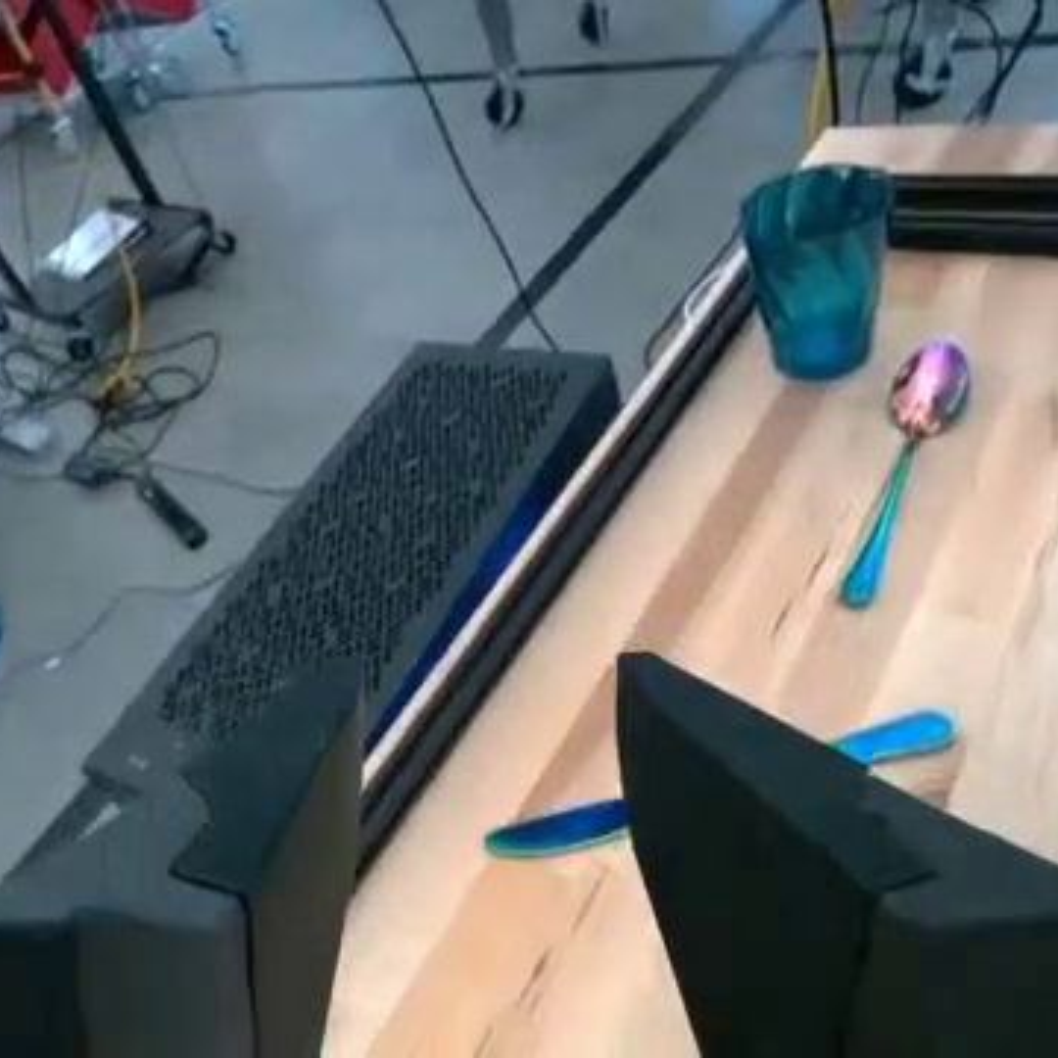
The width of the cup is 0.08m.
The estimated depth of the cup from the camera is 0.60m.
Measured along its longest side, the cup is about 0.13m.
